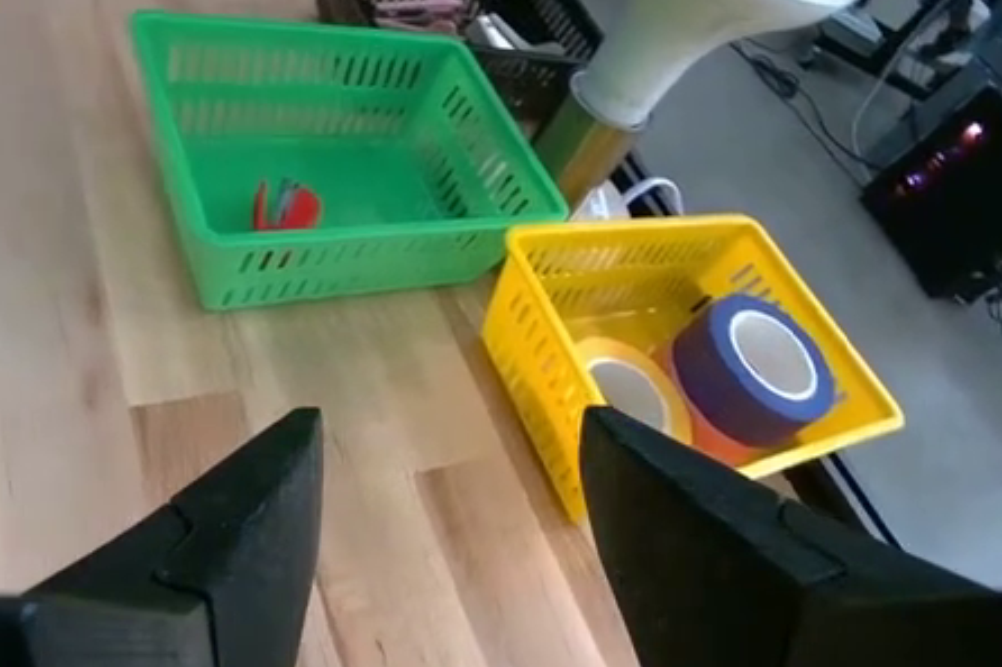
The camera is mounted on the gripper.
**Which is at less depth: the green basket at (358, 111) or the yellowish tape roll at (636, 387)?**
The yellowish tape roll.

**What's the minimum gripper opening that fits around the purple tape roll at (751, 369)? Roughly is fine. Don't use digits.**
Fifty-eight millimetres.

